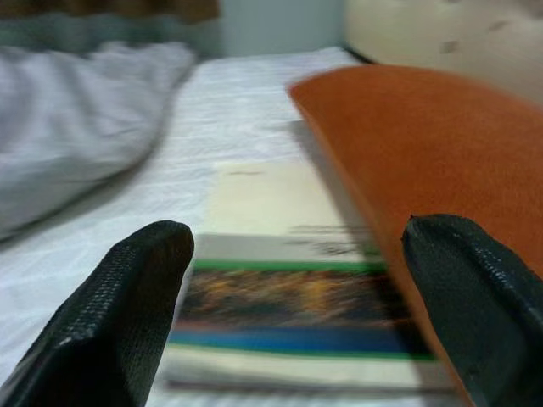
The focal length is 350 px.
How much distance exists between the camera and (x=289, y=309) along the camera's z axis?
0.245 metres

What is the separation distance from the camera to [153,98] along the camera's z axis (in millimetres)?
587

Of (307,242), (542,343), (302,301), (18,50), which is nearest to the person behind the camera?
(542,343)

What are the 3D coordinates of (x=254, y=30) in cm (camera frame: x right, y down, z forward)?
(-5.5, -46.7, 90.8)

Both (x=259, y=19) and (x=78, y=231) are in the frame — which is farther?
(x=259, y=19)

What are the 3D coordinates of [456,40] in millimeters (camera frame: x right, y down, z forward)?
(261, -237, 483)

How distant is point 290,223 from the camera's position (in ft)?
1.079

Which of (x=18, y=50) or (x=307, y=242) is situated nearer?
(x=307, y=242)

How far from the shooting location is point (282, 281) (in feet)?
0.877

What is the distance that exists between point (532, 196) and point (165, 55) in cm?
82.3

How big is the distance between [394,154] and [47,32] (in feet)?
3.262

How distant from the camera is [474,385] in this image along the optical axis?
70 millimetres

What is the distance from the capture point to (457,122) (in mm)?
267

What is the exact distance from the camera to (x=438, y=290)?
0.082 meters

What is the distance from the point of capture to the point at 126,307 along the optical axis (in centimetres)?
6.2

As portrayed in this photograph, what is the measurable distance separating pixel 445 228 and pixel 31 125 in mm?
578

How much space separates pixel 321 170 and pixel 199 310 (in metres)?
0.233

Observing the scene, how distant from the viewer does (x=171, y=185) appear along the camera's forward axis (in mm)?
406

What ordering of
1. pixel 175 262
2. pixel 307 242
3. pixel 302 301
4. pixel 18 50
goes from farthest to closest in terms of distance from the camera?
pixel 18 50
pixel 307 242
pixel 302 301
pixel 175 262

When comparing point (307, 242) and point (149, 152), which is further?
point (149, 152)

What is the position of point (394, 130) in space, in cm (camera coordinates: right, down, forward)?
(10.0, -6.2, 28.2)

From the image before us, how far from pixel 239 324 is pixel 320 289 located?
0.219 feet

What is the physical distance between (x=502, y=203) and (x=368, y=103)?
6.86 inches
